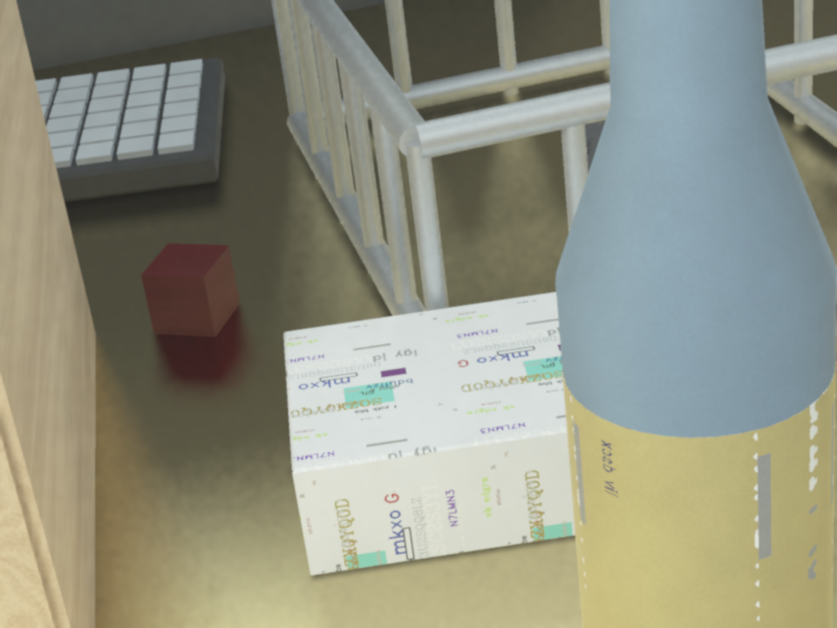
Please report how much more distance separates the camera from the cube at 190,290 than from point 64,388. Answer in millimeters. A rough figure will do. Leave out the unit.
105
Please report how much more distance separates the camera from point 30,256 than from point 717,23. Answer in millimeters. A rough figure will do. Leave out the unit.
183
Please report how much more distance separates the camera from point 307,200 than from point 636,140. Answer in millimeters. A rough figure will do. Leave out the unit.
407
